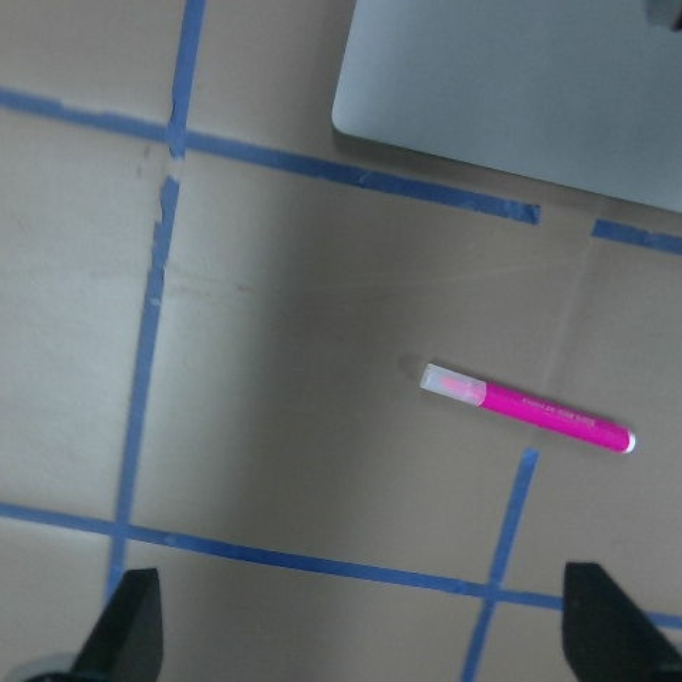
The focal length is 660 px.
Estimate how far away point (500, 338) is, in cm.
39.0
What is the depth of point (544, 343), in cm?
39.1
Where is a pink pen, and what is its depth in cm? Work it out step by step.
Pixel: (556, 418)
Edge pixels: (424, 375), (634, 443)
Apparent span = sqrt((634 - 424)**2 + (443 - 375)**2) = 221 px
Physical span ~ 13.6 cm
Depth = focal length * physical span / apparent span = 660 * 13.6 / 221 = 40.6 cm
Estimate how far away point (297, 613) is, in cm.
43.5
